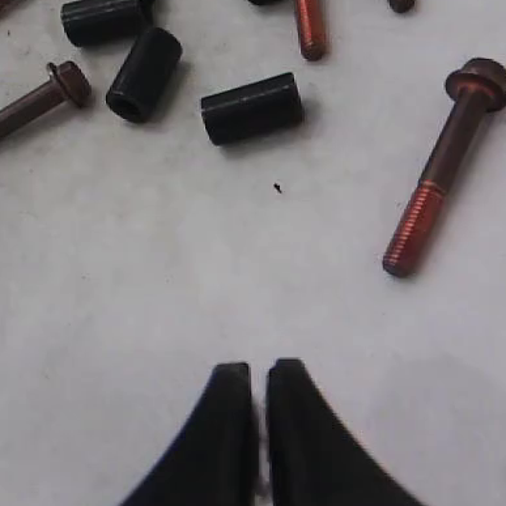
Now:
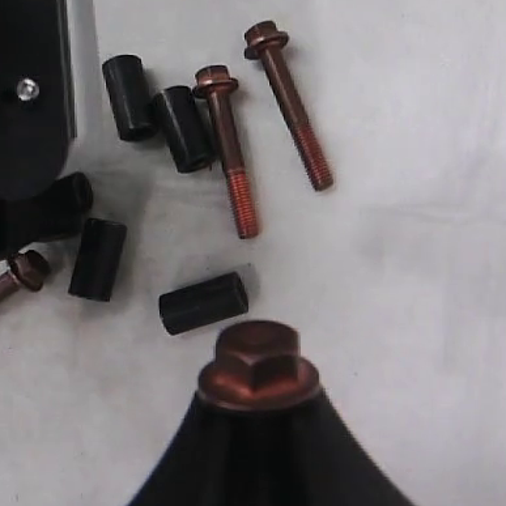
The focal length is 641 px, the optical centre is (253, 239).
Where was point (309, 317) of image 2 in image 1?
[376, 133]
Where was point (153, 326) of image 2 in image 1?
[194, 147]
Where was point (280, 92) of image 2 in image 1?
out of view
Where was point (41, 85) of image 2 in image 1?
out of view
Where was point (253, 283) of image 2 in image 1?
[313, 103]
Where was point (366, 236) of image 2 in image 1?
[452, 53]
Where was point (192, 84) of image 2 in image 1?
out of view
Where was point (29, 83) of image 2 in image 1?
out of view
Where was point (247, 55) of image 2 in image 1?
out of view
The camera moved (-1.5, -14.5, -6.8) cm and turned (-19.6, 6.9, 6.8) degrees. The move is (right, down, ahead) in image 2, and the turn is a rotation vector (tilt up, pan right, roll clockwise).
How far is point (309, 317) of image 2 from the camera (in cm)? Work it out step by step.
Same point in image 1: (376, 133)
Lens distortion: small
Without the rotation = (376, 133) rotated by (19.6, -6.9, -6.8) degrees = (279, -124)
Parallax in y = -124 - 317 = -441 px
Pixels from centre = -124 - 239 = -363 px
Depth = (focal length * move down - pixels from centre * move ahead) / parallax = (641 * (-14.5) - (-363) * (-6.8)) / (-441) = (-9294.5 - 2468.4) / (-441) = -11762.9 / (-441) = 26.7 cm
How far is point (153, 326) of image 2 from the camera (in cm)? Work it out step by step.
Same point in image 1: (194, 147)
Lens distortion: small
Without the rotation = (194, 147) rotated by (19.6, -6.9, -6.8) degrees = (76, -89)
Parallax in y = -89 - 326 = -415 px
Pixels from centre = -89 - 239 = -328 px
Depth = (focal length * move down - pixels from centre * move ahead) / parallax = (641 * (-14.5) - (-328) * (-6.8)) / (-415) = (-9294.5 - 2230.4) / (-415) = -11524.9 / (-415) = 27.8 cm
